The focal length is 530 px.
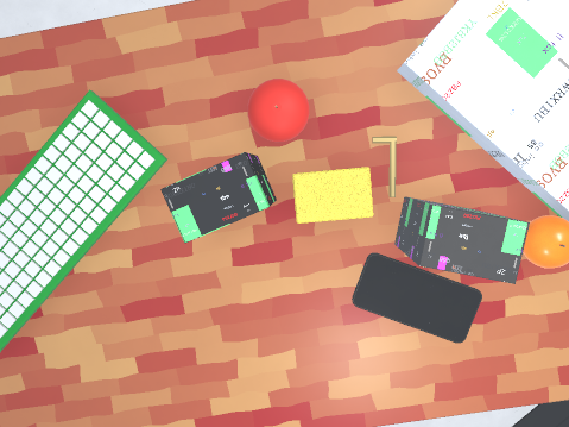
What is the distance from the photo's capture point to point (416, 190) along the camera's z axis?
2.241 feet

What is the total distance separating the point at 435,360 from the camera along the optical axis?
27.56 inches

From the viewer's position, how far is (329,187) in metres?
0.655

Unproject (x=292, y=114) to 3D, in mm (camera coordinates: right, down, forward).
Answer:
(10, -114, 619)

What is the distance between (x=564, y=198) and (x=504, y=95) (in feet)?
0.455

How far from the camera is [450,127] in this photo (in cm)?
67.5

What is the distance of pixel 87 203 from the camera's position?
0.687 m

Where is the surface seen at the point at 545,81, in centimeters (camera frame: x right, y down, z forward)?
(29.9, -15.1, 61.3)

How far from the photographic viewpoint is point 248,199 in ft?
1.810

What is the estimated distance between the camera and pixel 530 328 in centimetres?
69.1

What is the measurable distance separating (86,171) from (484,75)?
1.642 ft

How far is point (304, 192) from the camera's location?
2.154 ft

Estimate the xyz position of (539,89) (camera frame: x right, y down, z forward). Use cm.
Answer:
(29.2, -14.1, 61.4)

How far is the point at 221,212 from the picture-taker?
21.81 inches

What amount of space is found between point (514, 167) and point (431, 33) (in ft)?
0.608
